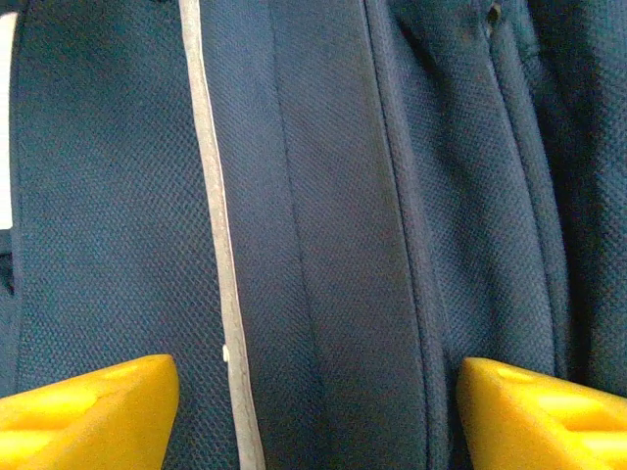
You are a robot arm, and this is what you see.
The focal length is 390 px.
Straight-line distance, the surface at (314,29) to the surface at (507,228): 3 inches.
The surface at (602,253) sits 3 inches from the camera.
Between the surface at (22,427) and the surface at (407,107), the greater distance from the camera belongs to the surface at (407,107).
Along the camera's viewing axis, the surface at (507,228) is 4 inches out.
From the viewpoint of this photo, the surface at (314,29) is 5 inches away.
